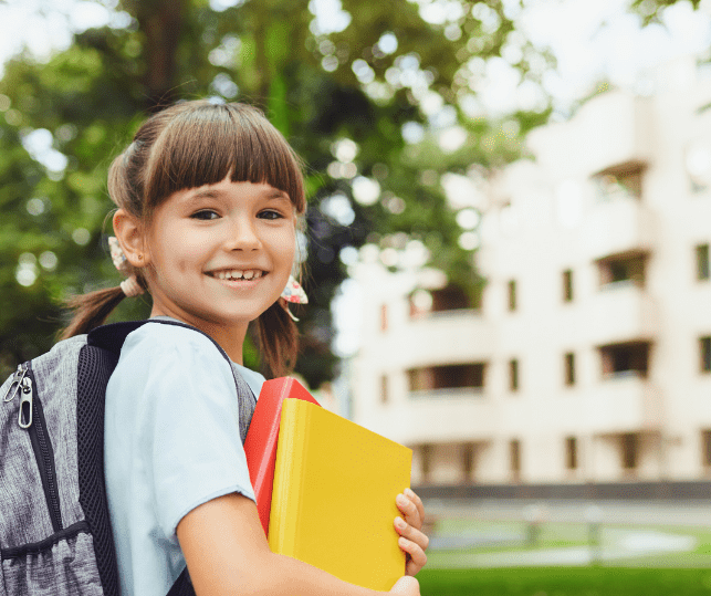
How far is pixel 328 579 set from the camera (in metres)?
1.31

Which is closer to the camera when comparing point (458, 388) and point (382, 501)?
point (382, 501)

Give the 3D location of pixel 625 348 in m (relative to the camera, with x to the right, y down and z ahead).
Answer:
(11.27, 2.12, 41.65)

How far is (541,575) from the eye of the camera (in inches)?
554

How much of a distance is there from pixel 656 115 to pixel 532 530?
73.6ft

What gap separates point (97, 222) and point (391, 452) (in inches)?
596

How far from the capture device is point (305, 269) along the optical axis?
2.12 metres

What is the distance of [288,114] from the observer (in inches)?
314

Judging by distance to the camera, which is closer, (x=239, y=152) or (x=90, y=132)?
(x=239, y=152)

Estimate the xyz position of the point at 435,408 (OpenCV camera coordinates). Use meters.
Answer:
(3.68, 5.11, 46.17)

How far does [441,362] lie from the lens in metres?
46.9

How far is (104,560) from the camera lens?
4.34 feet

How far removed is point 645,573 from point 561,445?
28997 millimetres

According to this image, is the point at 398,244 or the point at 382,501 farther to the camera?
the point at 398,244

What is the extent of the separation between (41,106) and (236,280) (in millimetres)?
15117

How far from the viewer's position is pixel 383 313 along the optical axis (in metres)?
50.3

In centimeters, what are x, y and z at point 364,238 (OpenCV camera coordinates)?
(18, -121, 2055)

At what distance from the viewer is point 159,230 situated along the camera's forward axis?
157 cm

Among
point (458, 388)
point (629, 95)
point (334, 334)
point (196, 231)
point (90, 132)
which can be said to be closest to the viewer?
point (196, 231)

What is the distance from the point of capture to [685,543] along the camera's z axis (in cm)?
2279

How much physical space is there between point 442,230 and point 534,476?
23523 millimetres

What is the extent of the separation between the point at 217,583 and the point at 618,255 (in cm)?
4162

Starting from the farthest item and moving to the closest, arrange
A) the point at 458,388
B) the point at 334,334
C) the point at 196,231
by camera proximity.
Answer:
the point at 458,388
the point at 334,334
the point at 196,231
